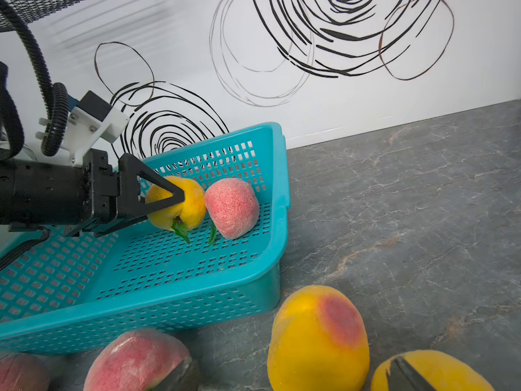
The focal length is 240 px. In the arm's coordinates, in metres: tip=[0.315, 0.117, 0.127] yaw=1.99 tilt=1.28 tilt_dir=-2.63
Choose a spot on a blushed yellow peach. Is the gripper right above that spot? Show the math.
Blushed yellow peach: at (317, 346)
Spot straight below the gripper: (330, 386)
Gap right in the picture ≈ -0.004 m
Gap up in the picture ≈ 0.018 m
Picture right, in the arm's axes = (cos(yaw), sin(yaw)) = (cos(1.99), sin(1.99)) = (-0.407, 0.913)
Picture up, in the arm's axes = (-sin(yaw), cos(yaw)) = (-0.913, -0.407)
Move = gap right × picture right + gap up × picture up = -0.004 × (-0.407, 0.913) + 0.018 × (-0.913, -0.407) = (-0.015, -0.011) m
New position = tip + move = (0.315, 0.117) + (-0.015, -0.011) = (0.300, 0.106) m
Distance to move = √((-0.015)² + (-0.011)²) = 0.019 m
Lined up (within 0.02 m)? 0.019 < 0.02, so yes
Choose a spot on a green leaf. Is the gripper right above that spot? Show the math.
Green leaf: at (181, 230)
Spot straight below the gripper: (330, 386)
Gap right in the picture ≈ -0.204 m
Gap up in the picture ≈ 0.193 m
Picture right, in the arm's axes = (cos(yaw), sin(yaw)) = (cos(1.99), sin(1.99)) = (-0.407, 0.913)
Picture up, in the arm's axes = (-sin(yaw), cos(yaw)) = (-0.913, -0.407)
Move = gap right × picture right + gap up × picture up = -0.204 × (-0.407, 0.913) + 0.193 × (-0.913, -0.407) = (-0.093, -0.265) m
New position = tip + move = (0.315, 0.117) + (-0.093, -0.265) = (0.222, -0.148) m
Distance to move = √((-0.093)² + (-0.265)²) = 0.281 m
Lined up (within 0.02 m)? 0.281 ≥ 0.02, so no
